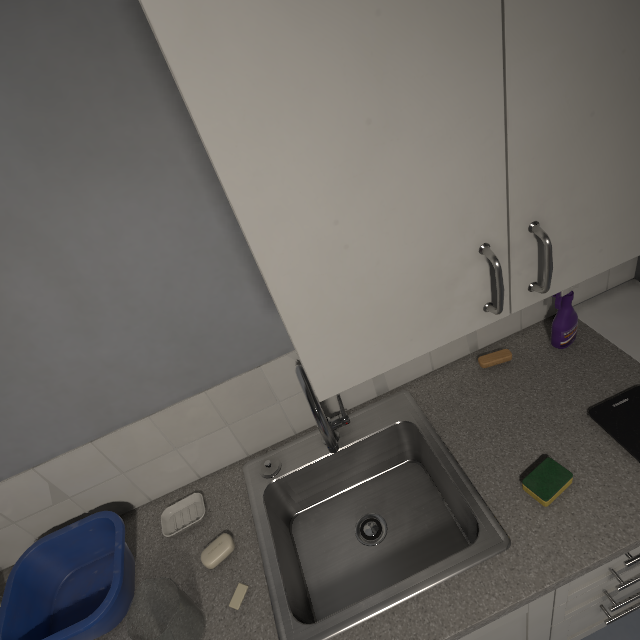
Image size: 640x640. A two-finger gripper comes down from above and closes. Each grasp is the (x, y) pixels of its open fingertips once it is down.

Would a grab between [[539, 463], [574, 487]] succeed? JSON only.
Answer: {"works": true}

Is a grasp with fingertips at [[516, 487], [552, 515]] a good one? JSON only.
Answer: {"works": false, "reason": "off_balance"}

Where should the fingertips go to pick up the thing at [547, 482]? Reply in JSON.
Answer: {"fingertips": [[529, 470], [565, 497]]}

